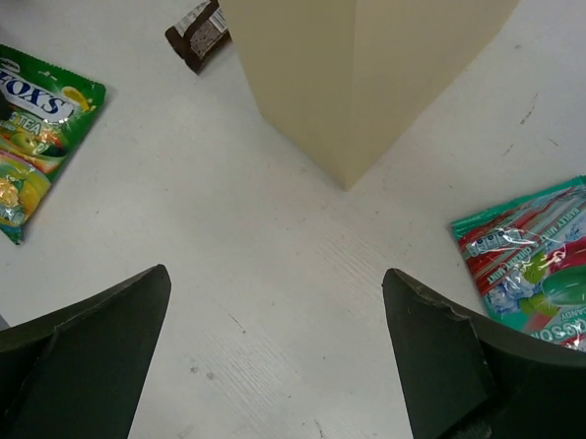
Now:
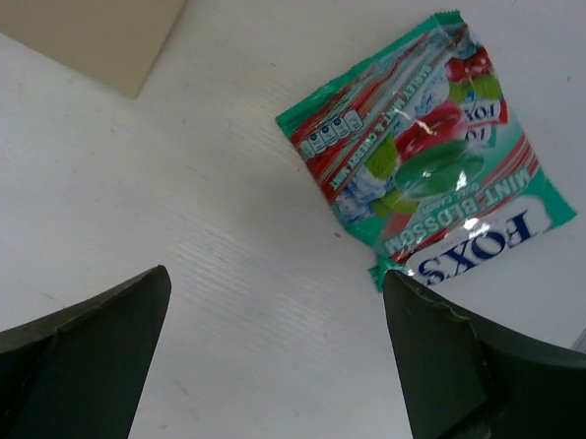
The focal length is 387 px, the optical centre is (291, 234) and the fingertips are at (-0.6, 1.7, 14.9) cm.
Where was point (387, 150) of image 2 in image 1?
[538, 261]
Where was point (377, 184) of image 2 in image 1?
[527, 286]
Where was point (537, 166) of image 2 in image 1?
out of view
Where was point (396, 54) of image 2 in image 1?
[549, 197]
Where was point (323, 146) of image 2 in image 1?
[486, 249]
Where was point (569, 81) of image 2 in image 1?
out of view
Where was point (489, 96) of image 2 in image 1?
out of view
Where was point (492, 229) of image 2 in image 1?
out of view
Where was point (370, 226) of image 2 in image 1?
[516, 319]
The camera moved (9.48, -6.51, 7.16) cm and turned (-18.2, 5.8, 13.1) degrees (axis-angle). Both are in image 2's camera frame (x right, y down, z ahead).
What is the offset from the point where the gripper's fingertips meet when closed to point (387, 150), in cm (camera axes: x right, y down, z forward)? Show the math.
Match in image 1: (538, 261)
Lens distortion: small
With the camera's turn undone = (538, 261) rotated by (18.2, -5.8, -13.1) degrees = (483, 86)
Shift in x = 483 − 387 = 96 px
Pixels from centre = 483 − 291 = 192 px
Depth = (focal length × move right − pixels from centre × move ahead) ÷ shift = (387 × 9.48 − 192 × 7.16) ÷ 96 = (3668.76 − 1374.72) ÷ 96 = 2294.04 ÷ 96 = 23.9 cm
Right of the camera = (x − centre x) × depth ÷ focal length = (387 − 291) × 23.9 ÷ 387 = 5.9 cm
Down from the camera = (y − centre y) × depth ÷ focal length = (150 − 234) × 23.9 ÷ 387 = -5.2 cm
From the fingertips = (right, down, depth) − fingertips = (5.9, -5.2, 23.9) − (-0.6, 1.7, 14.9) = (6.5, -6.9, 9.0) cm
Between the fingers? no
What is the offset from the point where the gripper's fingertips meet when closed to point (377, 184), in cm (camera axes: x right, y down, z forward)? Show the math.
Match in image 1: (527, 286)
Lens distortion: small
With the camera's turn undone = (527, 286) rotated by (18.2, -5.8, -13.1) degrees = (474, 114)
Shift in x = 474 − 377 = 97 px
Pixels from centre = 474 − 291 = 183 px
Depth = (focal length × move right − pixels from centre × move ahead) ÷ shift = (387 × 9.48 − 183 × 7.16) ÷ 97 = (3668.76 − 1310.28) ÷ 97 = 2358.48 ÷ 97 = 24.3 cm
Right of the camera = (x − centre x) × depth ÷ focal length = (377 − 291) × 24.3 ÷ 387 = 5.4 cm
Down from the camera = (y − centre y) × depth ÷ focal length = (184 − 234) × 24.3 ÷ 387 = -3.1 cm
From the fingertips = (right, down, depth) − fingertips = (5.4, -3.1, 24.3) − (-0.6, 1.7, 14.9) = (6.0, -4.8, 9.4) cm
Between the fingers? no
